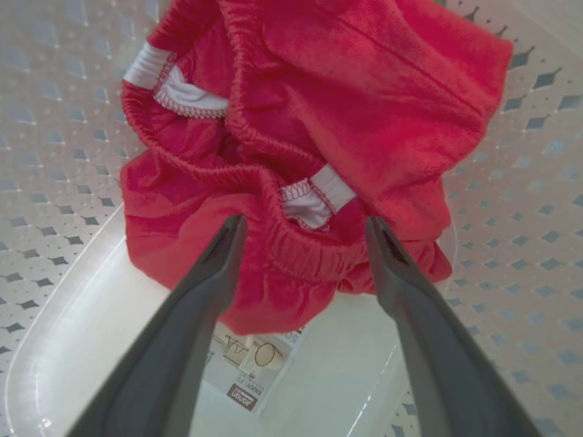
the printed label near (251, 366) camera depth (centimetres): 17.7
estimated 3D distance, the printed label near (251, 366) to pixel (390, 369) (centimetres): 8.4
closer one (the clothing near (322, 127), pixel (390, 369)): clothing near (322, 127)
